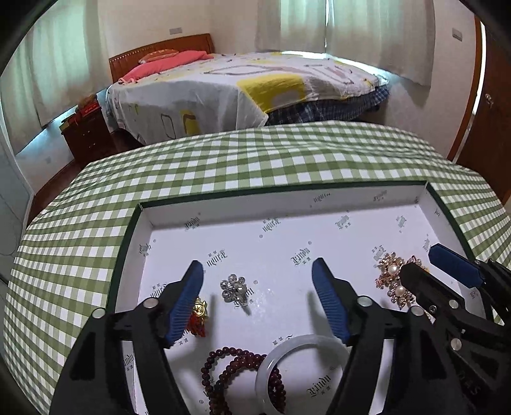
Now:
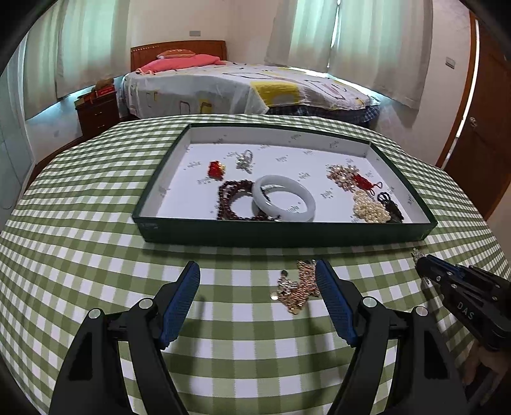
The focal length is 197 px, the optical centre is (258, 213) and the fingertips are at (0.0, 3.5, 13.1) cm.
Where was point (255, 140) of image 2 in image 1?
[254, 213]
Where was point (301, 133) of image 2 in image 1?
[329, 191]
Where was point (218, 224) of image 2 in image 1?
out of view
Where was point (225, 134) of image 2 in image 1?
[200, 212]
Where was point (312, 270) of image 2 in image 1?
out of view
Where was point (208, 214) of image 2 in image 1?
[195, 397]
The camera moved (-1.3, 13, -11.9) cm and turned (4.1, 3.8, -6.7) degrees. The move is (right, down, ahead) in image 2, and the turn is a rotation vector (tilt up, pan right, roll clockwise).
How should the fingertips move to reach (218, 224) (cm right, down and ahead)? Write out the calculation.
Match in image 1: out of view, so can't triangulate
Estimated depth ≈ 14.2 cm
Right of the camera = (x − centre x) × depth ÷ focal length = (218 − 258) × 14.2 ÷ 197 = -2.9 cm
Down from the camera = (y − centre y) × depth ÷ focal length = (224 − 213) × 14.2 ÷ 197 = 0.8 cm
From the fingertips = (right, down, depth) − fingertips = (-2.9, 0.8, 14.2) − (0.0, 3.5, 13.1) = (-2.9, -2.7, 1.1) cm
Would closing now pinch that exact spot? no
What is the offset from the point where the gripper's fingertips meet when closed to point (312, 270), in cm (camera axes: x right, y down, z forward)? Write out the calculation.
Match in image 1: out of view, so can't triangulate
Estimated depth ≈ 15.5 cm
Right of the camera ≈ 4.5 cm
Down from the camera ≈ 4.8 cm
From the fingertips = (right, down, depth) − fingertips = (4.5, 4.8, 15.5) − (0.0, 3.5, 13.1) = (4.5, 1.3, 2.4) cm
Would closing now pinch that exact spot? no
